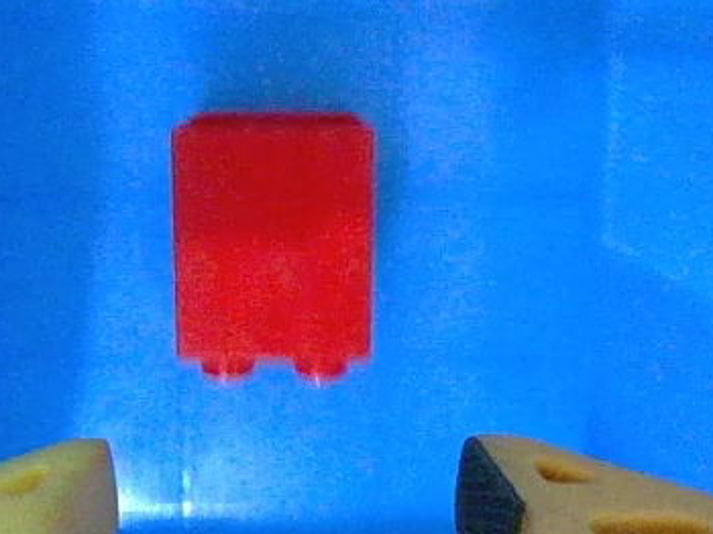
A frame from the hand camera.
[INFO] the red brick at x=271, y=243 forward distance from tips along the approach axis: 0.04 metres
